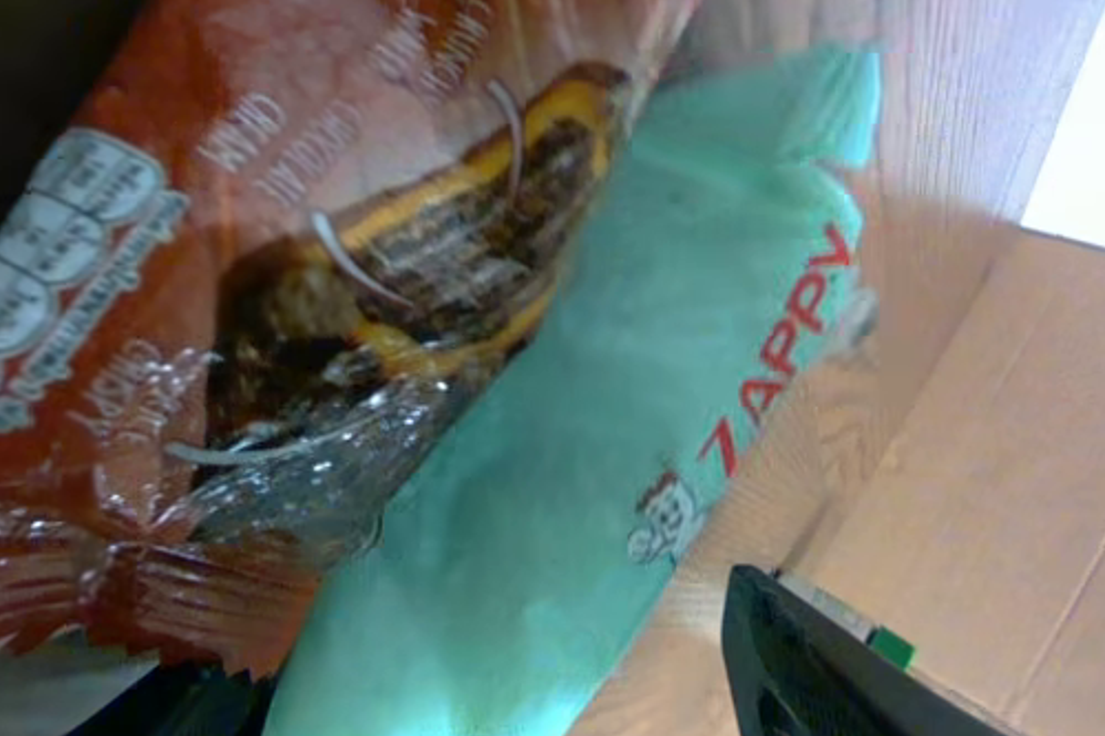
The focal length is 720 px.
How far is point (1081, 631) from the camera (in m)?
0.55
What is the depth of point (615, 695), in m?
0.27
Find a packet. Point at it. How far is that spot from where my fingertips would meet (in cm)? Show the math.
Where the fingertips would meet: at (482, 640), depth ≈ 9.5 cm
Packet: at (474, 626), depth ≈ 8.4 cm
Forward = object depth − fingertip depth = 8.4 − 9.5 = -1.1 cm
Right of the fingertips ≈ -0.1 cm
Down from the fingertips ≈ -0.5 cm
Distance = √(forward² + right² + down²) = √((-1.1)² + (-0.1)² + (-0.5)²) = 1.2 cm
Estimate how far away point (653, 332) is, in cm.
8.9
